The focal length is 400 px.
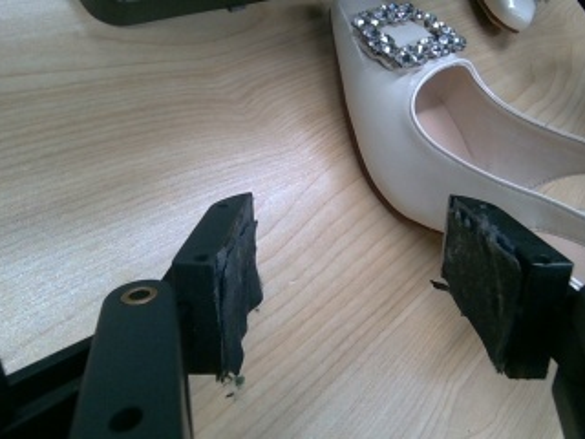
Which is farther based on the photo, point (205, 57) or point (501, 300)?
point (205, 57)

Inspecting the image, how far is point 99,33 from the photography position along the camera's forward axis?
168mm

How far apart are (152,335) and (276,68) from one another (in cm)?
17.0

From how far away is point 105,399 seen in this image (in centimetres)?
5.0

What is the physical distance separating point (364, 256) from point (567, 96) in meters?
0.285

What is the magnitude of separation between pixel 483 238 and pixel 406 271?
10.8 centimetres

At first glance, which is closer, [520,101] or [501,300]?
[501,300]

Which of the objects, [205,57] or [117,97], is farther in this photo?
[205,57]

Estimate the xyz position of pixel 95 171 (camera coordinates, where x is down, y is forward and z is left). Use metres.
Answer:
(-0.018, 0.147, 0.071)

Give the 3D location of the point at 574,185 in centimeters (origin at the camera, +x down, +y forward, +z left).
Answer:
(-2.5, 28.6, -21.2)

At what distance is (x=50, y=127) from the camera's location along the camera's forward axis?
0.146 m

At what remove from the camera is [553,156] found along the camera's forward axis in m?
0.186

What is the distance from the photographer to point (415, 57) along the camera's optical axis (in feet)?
0.590

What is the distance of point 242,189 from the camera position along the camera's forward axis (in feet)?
0.554

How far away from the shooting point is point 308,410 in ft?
0.481

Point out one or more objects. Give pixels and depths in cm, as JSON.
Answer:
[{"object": "shoe", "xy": [434, 156], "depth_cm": 16.9}]

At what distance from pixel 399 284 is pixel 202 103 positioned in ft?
0.400

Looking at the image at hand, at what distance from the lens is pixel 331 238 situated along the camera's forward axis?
7.03 inches
